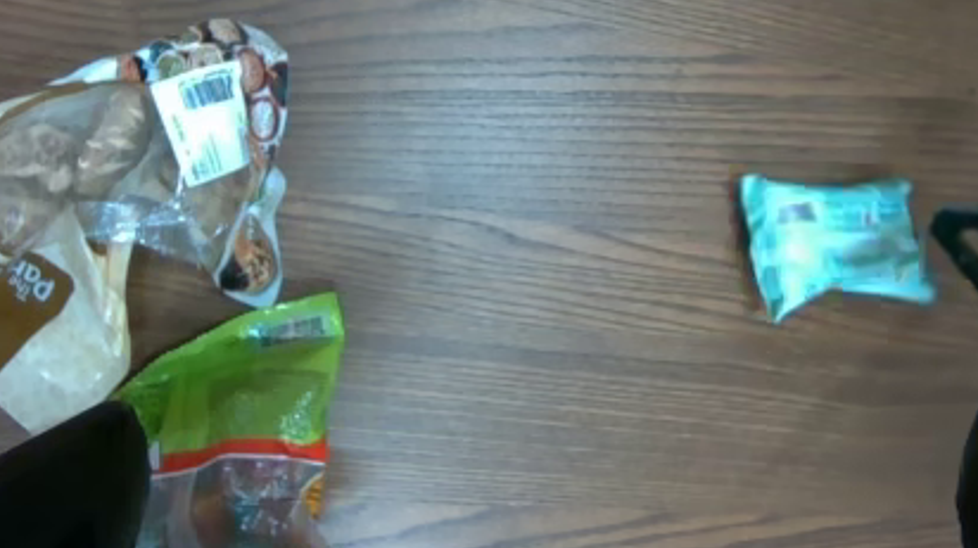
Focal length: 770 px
Q1. From the fingertips, how far forward (along the gripper axis) is the packet located at column 832, row 233, in millimetres?
A1. 346 millimetres in the pointing direction.

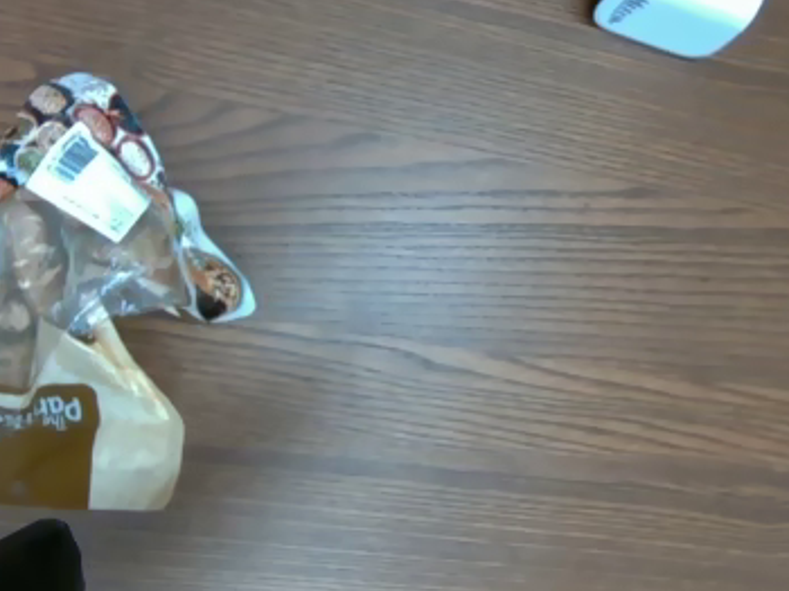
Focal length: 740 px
Q2. From the fingertips, how far forward (along the gripper axis) is the packet located at column 5, row 407, in millimetres?
A2. 217 millimetres in the pointing direction.

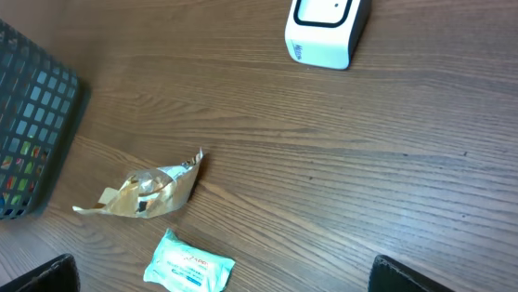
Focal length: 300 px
Q3. From the fingertips, how far forward (along the gripper axis) is the white scanner, in millimetres?
A3. 346 millimetres in the pointing direction.

